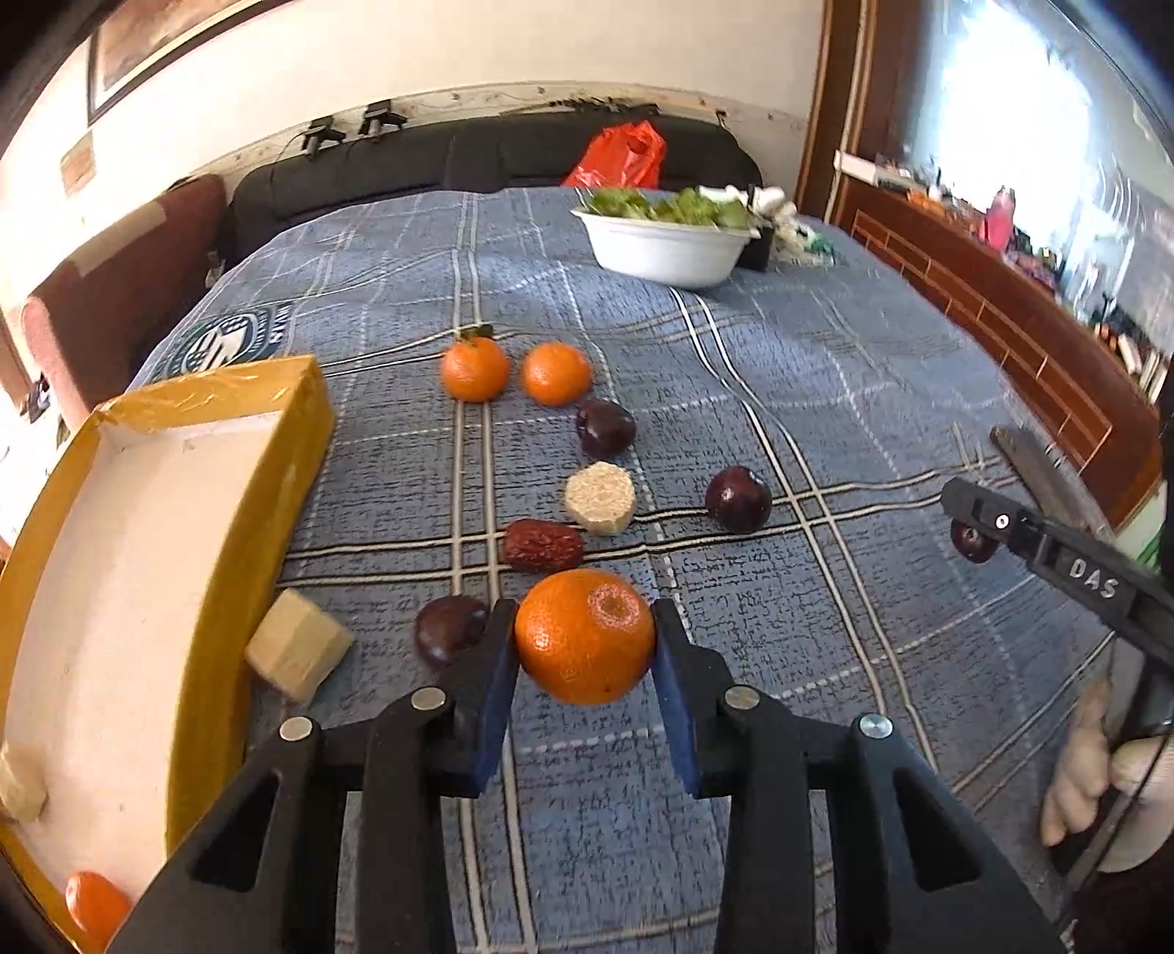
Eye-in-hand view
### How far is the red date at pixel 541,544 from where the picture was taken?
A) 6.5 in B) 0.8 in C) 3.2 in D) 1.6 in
A

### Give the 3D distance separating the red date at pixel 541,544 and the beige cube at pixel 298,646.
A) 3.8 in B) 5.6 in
A

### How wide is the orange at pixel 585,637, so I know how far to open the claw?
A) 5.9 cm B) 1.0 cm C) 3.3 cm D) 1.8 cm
C

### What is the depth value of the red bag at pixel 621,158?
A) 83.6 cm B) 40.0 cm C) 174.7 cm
A

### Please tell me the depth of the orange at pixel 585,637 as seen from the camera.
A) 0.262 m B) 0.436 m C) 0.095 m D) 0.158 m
C

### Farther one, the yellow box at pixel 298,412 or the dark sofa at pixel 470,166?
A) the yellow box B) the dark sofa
B

